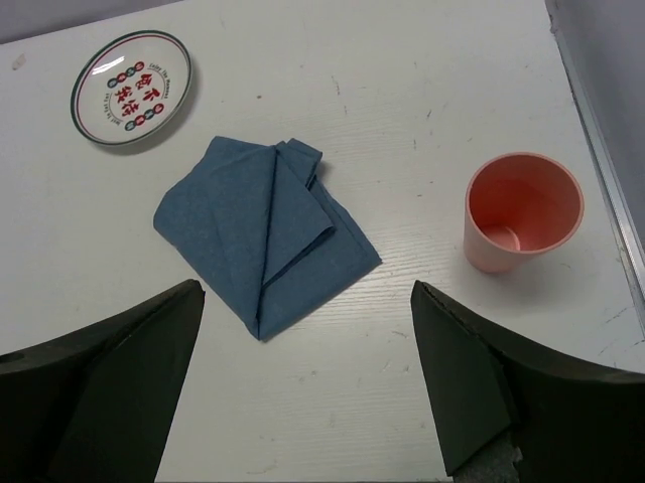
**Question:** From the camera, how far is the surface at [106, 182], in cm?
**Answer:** The surface at [106, 182] sits about 55.8 centimetres away.

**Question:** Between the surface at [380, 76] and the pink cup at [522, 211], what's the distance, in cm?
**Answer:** Straight line: 26.0 centimetres.

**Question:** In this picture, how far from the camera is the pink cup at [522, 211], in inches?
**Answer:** It's 15.3 inches away.

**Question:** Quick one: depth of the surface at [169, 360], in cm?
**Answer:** The camera is 11.7 centimetres from the surface at [169, 360].

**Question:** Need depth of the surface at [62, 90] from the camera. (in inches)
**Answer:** The camera is 24.9 inches from the surface at [62, 90].

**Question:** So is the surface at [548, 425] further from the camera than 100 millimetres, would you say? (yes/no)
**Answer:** No

